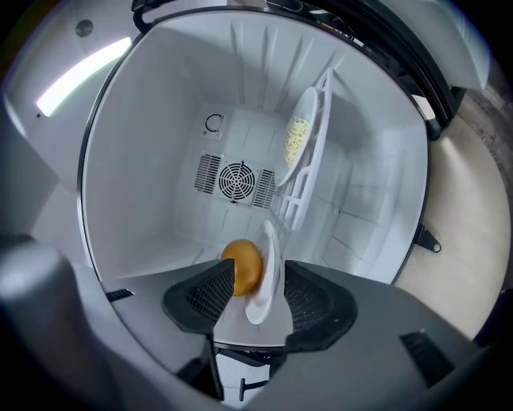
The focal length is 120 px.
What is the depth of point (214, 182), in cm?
25.9
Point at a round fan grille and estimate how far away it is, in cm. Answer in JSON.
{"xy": [236, 177], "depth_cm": 25.1}
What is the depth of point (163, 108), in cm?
12.9
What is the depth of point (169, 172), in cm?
20.5
